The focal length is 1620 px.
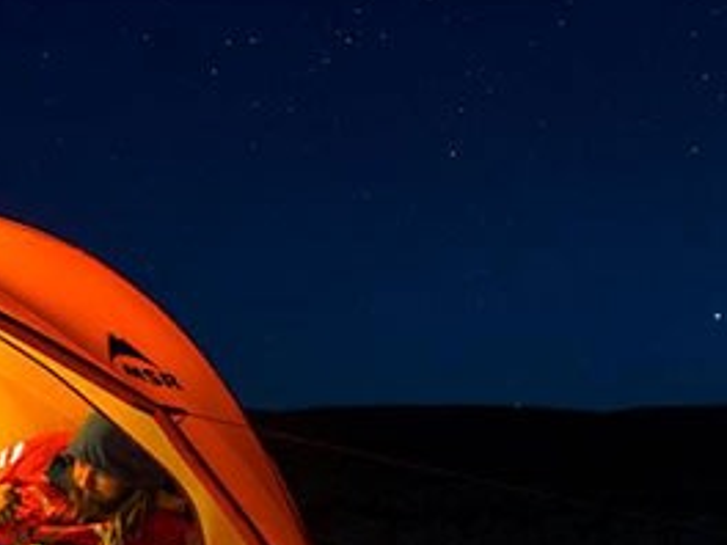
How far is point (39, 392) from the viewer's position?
7965 millimetres

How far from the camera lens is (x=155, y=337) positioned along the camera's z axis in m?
7.30

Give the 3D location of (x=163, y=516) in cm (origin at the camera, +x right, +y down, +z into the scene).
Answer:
(-92, 112, 741)

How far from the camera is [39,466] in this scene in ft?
25.1

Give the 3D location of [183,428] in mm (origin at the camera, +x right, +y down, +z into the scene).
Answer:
(-720, 619, 6430)

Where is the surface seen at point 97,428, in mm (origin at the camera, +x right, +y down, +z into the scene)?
(-1249, 730, 7561)

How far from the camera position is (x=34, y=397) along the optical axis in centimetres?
798

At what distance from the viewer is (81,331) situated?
643 cm

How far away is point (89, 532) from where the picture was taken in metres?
7.25

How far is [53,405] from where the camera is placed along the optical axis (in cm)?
795

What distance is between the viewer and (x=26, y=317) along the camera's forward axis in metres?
6.19

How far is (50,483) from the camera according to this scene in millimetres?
7513

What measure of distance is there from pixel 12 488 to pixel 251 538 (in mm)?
1760
